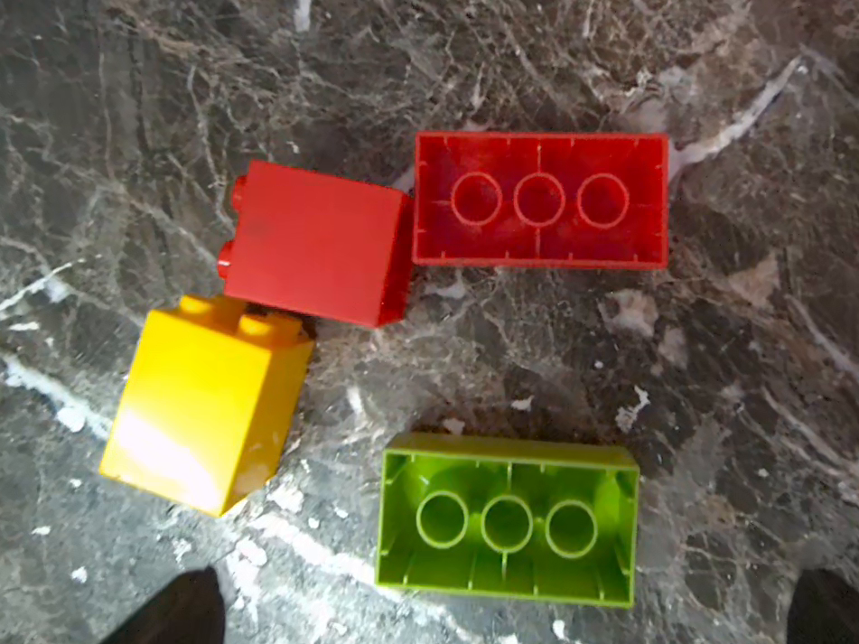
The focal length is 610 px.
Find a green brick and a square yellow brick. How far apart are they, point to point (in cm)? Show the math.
Green brick: at (504, 517), depth ≈ 15.6 cm
Square yellow brick: at (221, 362), depth ≈ 14.5 cm
Difference in the image plane ≈ 7.8 cm
Depth difference = 15.6 - 14.5 = 1.1 cm
Straight-line distance = √(difference in the image plane² + depth difference²) = √(7.8² + 1.1²) = 7.9 cm
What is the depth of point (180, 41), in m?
0.181
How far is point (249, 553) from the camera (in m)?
0.174
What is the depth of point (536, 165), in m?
0.156
